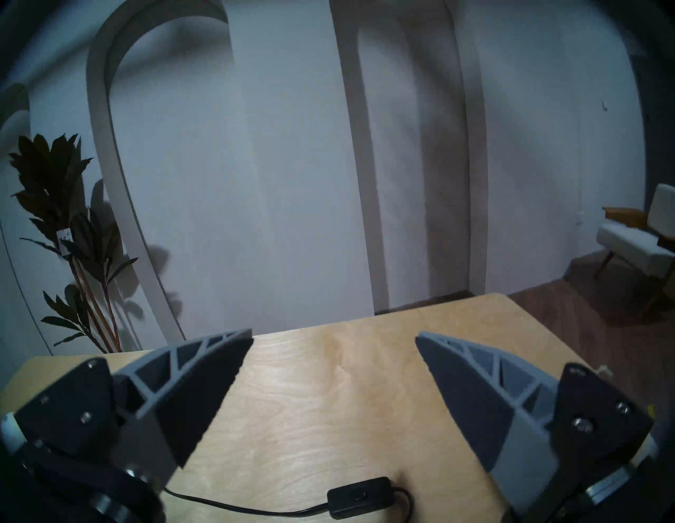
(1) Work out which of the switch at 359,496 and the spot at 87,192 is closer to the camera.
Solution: The switch at 359,496.
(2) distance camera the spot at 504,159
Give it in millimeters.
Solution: 1433 mm.
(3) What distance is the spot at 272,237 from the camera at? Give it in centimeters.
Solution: 139.1 cm.
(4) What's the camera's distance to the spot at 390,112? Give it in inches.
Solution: 57.1 in.
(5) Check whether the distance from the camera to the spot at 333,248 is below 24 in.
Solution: No.
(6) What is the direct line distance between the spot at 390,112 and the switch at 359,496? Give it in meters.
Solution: 1.687 m.
